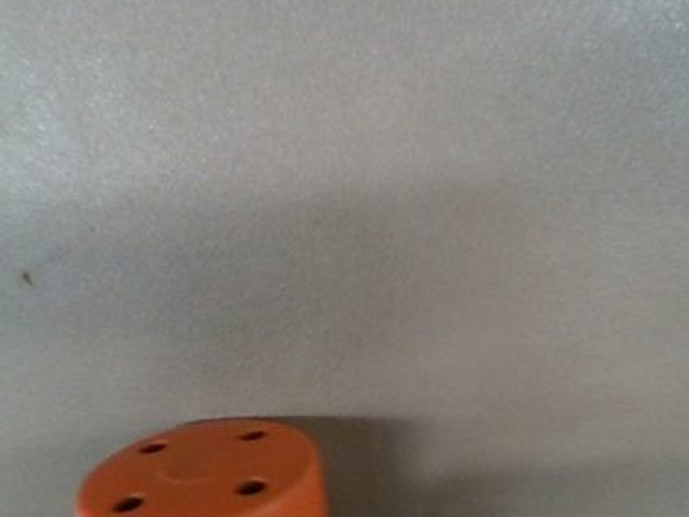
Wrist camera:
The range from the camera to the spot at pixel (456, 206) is 13.4 centimetres.
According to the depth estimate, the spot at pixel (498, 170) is 13.1 centimetres from the camera.
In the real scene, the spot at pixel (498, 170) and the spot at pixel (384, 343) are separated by 3.9 centimetres, point to point.
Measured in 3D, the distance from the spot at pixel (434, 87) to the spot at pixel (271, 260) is 4.5 centimetres.
